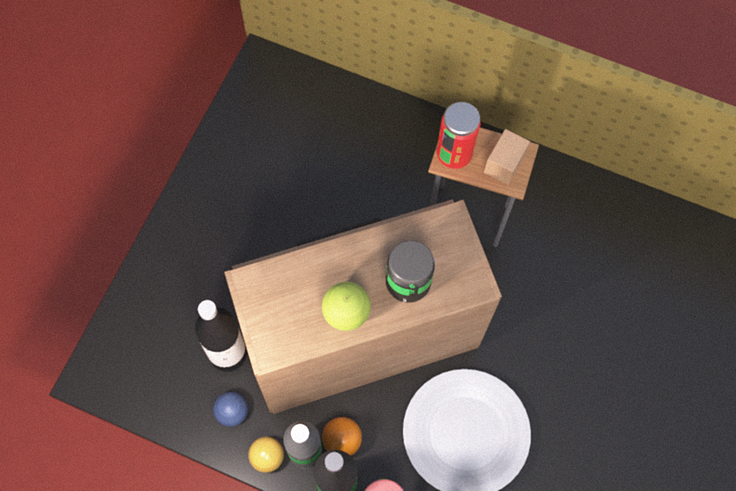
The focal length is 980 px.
As for the plate seen at [467, 432] and the jar seen at [409, 271], the farther away is the plate.
The Euclidean distance from the plate seen at [467, 432] to the jar seen at [409, 271] measures 0.48 m.
The bottle seen at [303, 444] is at a depth of 1.74 m.
The surface at [412, 188] is at a depth of 2.11 m.
